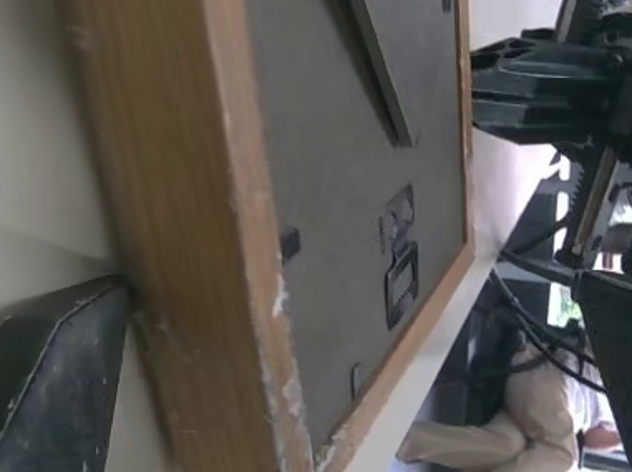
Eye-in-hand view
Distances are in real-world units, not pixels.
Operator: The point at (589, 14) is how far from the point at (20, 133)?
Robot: 9.4 in.
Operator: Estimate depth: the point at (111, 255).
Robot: 3.8 in.
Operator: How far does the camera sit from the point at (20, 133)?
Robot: 3.3 in.
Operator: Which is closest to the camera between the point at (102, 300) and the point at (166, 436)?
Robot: The point at (102, 300).
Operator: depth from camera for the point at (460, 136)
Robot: 7.8 in.
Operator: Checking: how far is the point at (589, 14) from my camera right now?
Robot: 10.2 in.
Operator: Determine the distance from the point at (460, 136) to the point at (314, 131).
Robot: 3.9 in.
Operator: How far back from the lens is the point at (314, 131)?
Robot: 4.3 in.
